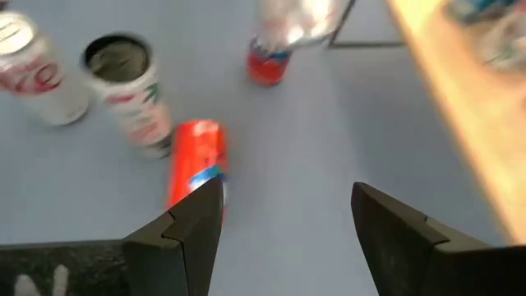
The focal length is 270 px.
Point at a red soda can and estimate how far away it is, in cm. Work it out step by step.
Pixel: (267, 62)
Edges: (248, 56), (284, 71)
Size in the image = sqrt((284 - 248)^2 + (71 - 56)^2) = 39 px
Physical size ≈ 5.7 cm
Distance = focal length * physical size / size in the image = 270 * 5.7 / 39 = 39.5 cm
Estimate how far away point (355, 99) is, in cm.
44.4
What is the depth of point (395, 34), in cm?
53.0
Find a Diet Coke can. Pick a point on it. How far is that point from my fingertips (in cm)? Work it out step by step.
Where the fingertips would meet: pixel (292, 195), depth ≈ 10.9 cm
Diet Coke can: pixel (48, 90), depth ≈ 28.9 cm
Forward = object depth - fingertip depth = 28.9 - 10.9 = 18.0 cm
Right of the fingertips ≈ -25.0 cm
Down from the fingertips ≈ -8.3 cm
Total distance = sqrt(forward^2 + right^2 + down^2) = sqrt(18.0^2 + (-25.0)^2 + (-8.3)^2) = 31.9 cm
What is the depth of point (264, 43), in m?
0.35
